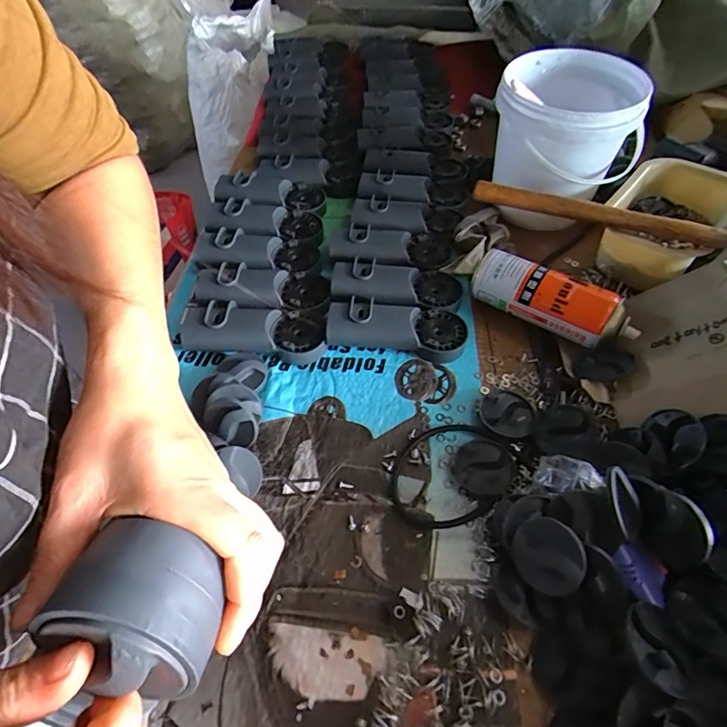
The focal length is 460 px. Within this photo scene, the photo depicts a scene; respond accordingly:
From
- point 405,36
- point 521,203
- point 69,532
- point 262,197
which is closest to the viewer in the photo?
point 69,532

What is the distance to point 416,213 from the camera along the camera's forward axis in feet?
2.16

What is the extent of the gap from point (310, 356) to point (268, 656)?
0.970 ft

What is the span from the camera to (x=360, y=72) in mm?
943

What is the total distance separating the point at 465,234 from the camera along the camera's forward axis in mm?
631

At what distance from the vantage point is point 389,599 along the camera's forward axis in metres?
0.39

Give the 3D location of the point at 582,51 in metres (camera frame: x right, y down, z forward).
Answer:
(0.301, -0.430, 0.634)

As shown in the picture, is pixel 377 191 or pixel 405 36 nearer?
pixel 377 191

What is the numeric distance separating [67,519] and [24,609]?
0.04 m

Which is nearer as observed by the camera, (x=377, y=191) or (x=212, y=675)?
(x=212, y=675)

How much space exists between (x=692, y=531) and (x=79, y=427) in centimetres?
42.0

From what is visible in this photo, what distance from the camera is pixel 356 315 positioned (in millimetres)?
538

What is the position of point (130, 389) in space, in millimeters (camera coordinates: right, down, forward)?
(-113, 12, 224)

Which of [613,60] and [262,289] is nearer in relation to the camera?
[262,289]

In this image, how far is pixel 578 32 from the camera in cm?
90.7

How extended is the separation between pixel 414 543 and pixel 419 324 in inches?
9.87

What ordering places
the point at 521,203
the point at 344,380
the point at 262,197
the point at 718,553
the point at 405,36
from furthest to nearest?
the point at 405,36 → the point at 262,197 → the point at 521,203 → the point at 344,380 → the point at 718,553

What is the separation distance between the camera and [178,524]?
0.19 m

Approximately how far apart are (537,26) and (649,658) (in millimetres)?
1111

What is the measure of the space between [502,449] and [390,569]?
160mm

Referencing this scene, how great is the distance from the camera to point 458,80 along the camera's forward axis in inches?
35.42

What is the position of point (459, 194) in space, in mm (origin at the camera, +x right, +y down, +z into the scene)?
(146, -257, 700)

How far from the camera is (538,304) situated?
52.9 centimetres
